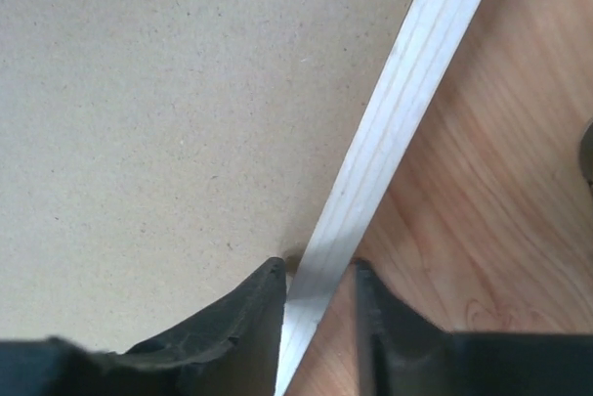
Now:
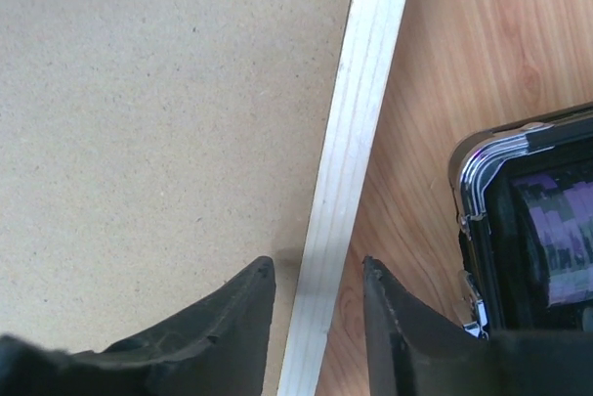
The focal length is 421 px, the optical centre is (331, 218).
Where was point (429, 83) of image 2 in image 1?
[537, 58]
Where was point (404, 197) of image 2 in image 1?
[525, 193]
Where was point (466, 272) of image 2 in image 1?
out of view
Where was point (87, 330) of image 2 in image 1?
hidden
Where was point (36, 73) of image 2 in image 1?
[134, 138]
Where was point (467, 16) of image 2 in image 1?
out of view
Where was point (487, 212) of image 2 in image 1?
out of view
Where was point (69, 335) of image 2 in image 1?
hidden
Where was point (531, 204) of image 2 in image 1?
out of view
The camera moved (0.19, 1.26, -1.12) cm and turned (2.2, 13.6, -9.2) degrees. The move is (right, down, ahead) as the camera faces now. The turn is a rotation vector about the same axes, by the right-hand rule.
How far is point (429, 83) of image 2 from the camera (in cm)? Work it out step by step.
Same point in image 1: (537, 58)
Lens distortion: small
Corrected for the turn = (537, 58) rotated by (-2.2, -13.6, 9.2) degrees = (442, 113)
Shift in y = 113 - 83 = 30 px
Pixels from centre = 113 - 218 = -105 px
Depth = (focal length * move down - pixels from centre * move ahead) / shift = (421 * 1.26 - (-105) * (-1.12)) / 30 = (530.46 - 117.6) / 30 = 412.86 / 30 = 13.8 cm
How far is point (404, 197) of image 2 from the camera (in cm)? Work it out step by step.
Same point in image 1: (525, 193)
Lens distortion: small
Corrected for the turn = (525, 193) rotated by (-2.2, -13.6, 9.2) degrees = (414, 232)
Shift in y = 232 - 197 = 35 px
Pixels from centre = 232 - 218 = 14 px
Depth = (focal length * move down - pixels from centre * move ahead) / shift = (421 * 1.26 - 14 * (-1.12)) / 35 = (530.46 - (-15.68)) / 35 = 546.14 / 35 = 15.6 cm
